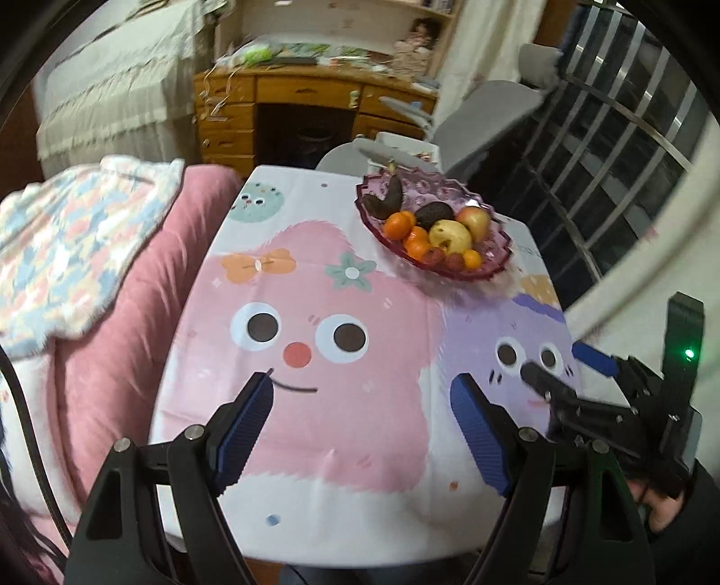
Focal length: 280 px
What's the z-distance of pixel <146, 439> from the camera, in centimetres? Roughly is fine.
39 centimetres

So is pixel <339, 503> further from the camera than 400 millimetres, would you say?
no

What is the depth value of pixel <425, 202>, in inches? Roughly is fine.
20 inches

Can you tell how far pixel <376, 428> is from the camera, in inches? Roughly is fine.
12 inches

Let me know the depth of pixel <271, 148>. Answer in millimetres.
1408 millimetres

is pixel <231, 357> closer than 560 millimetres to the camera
yes

